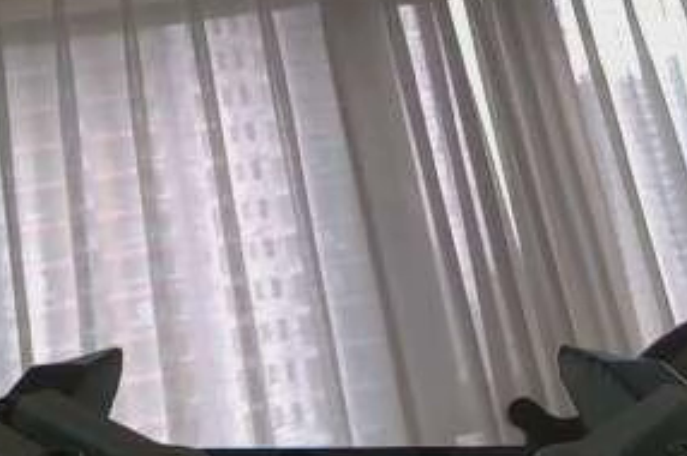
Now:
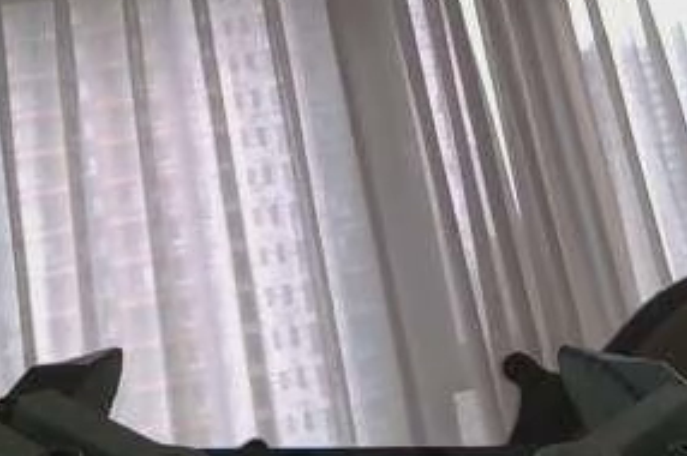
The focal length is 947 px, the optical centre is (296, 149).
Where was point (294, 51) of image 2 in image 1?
[293, 91]
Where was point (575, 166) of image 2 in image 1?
[575, 206]
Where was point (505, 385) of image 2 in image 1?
[509, 429]
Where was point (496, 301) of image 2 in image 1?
[498, 342]
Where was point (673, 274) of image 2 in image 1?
[676, 316]
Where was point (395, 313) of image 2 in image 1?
[397, 354]
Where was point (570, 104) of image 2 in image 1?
[569, 144]
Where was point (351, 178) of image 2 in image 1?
[352, 219]
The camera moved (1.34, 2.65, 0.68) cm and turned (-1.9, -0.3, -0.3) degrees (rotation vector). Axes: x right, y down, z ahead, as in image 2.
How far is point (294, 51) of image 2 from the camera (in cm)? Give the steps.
Same point in image 1: (293, 91)
Lens distortion: small
Without the rotation = (293, 91) rotated by (1.9, 0.3, 0.3) degrees = (298, 59)
Shift in y = 59 - 51 = 8 px, too small to triangulate
Depth ≈ 263.5 cm
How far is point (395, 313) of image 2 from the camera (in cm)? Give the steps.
Same point in image 1: (397, 354)
Lens distortion: small
Without the rotation = (397, 354) rotated by (1.9, 0.3, 0.3) degrees = (400, 322)
Shift in y = 322 - 313 = 9 px, too small to triangulate
Depth ≈ 247.7 cm
